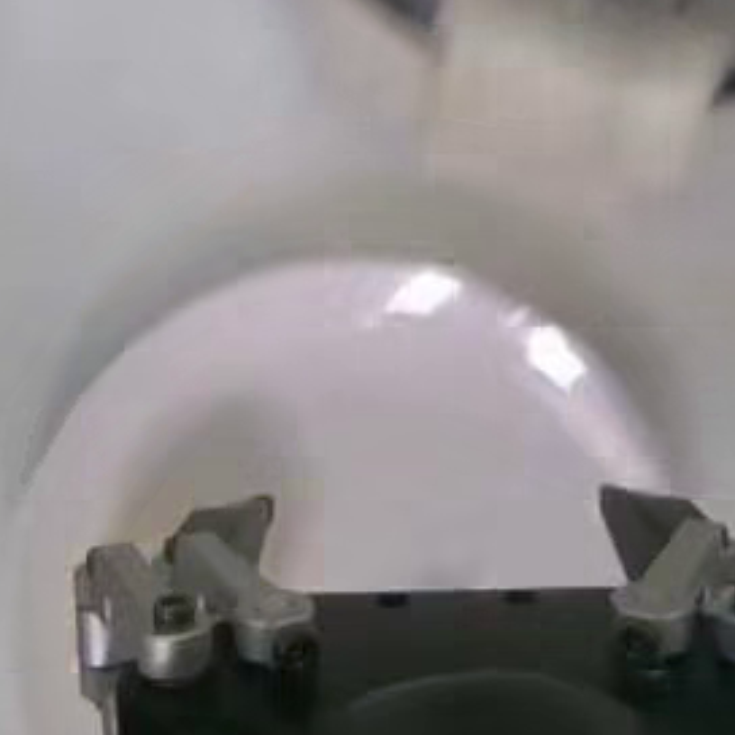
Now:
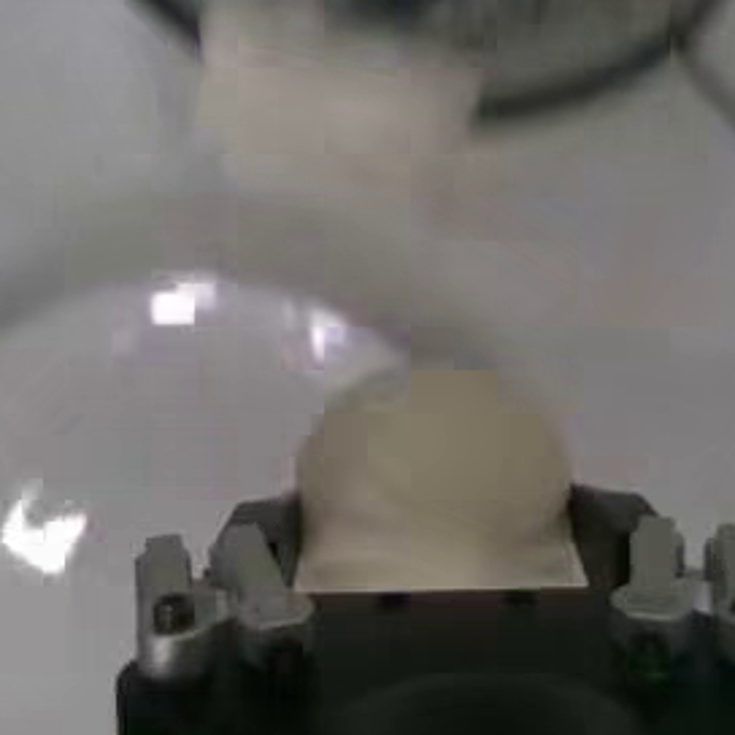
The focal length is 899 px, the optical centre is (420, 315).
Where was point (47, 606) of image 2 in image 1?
hidden
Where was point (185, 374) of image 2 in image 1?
[339, 359]
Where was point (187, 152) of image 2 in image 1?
[331, 130]
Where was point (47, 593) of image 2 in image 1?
hidden
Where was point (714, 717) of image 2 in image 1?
on the gripper
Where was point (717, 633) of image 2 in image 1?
on the gripper
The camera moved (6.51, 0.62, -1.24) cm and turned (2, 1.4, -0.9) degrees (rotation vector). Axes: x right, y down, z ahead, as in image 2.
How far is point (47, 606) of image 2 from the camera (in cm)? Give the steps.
Same point in image 1: hidden, so can't triangulate
Depth by eye ~ 42.1 cm
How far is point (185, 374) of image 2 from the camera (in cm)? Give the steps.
Same point in image 1: (339, 359)
Lens distortion: small
Without the rotation = (339, 359) rotated by (-2, -1.4, 0.9) degrees = (316, 389)
Disparity in x = 316 - 185 = 131 px
Pixels from centre = 316 - 420 = -104 px
Depth = (focal length * move right - pixels from centre * move ahead) / disparity = (899 * 6.51 - (-104) * (-1.24)) / 131 = (5852.49 - 128.96) / 131 = 5723.53 / 131 = 43.7 cm
